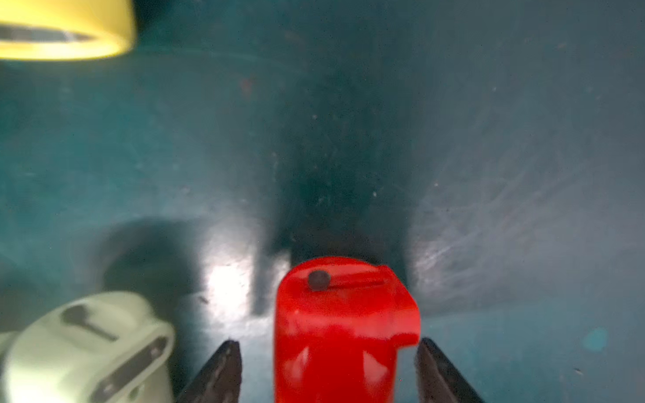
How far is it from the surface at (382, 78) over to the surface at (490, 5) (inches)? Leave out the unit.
1.3

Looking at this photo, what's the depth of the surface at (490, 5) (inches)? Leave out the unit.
3.0

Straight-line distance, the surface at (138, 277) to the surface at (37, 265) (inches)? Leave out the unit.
1.4

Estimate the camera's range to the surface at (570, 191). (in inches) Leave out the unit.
3.7

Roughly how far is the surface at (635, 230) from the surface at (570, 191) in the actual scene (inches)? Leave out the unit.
1.1

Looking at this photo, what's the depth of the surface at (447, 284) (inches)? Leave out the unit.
4.1

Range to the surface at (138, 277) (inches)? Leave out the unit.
4.1

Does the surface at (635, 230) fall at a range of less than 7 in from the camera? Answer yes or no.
yes

